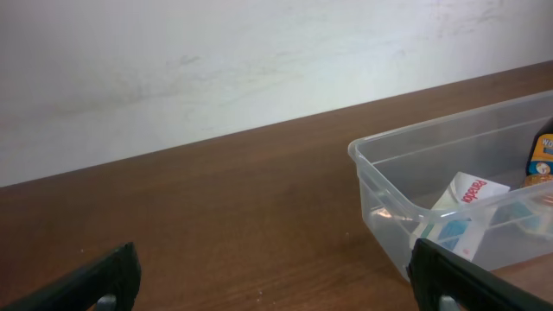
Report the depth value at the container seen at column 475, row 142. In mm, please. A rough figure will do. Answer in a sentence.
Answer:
The camera is 335 mm from the container seen at column 475, row 142.
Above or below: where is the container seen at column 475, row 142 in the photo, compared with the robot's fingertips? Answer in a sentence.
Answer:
The container seen at column 475, row 142 appears above the robot's fingertips in the photo.
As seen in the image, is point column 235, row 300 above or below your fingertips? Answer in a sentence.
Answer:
Point column 235, row 300 appears below the fingertips in the image.
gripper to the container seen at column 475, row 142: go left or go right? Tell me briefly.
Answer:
The container seen at column 475, row 142? right.
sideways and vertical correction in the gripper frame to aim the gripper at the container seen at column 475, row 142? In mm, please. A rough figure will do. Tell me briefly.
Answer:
Move the gripper 239 mm right and 60 mm down.
